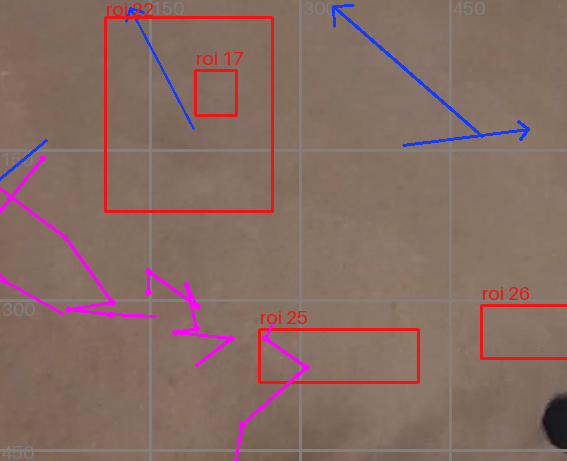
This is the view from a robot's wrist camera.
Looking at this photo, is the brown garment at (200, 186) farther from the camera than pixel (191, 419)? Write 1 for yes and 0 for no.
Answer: 1
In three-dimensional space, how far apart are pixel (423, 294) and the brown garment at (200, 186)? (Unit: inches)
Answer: 3.4 inches.
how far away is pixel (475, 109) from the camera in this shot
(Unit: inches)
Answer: 11.1 inches.
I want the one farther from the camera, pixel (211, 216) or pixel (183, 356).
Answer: Pixel (211, 216).
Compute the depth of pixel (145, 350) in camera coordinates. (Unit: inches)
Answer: 7.0 inches.
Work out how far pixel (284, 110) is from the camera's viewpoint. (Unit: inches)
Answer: 10.3 inches.
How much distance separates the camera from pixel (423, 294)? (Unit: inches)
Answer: 7.8 inches.
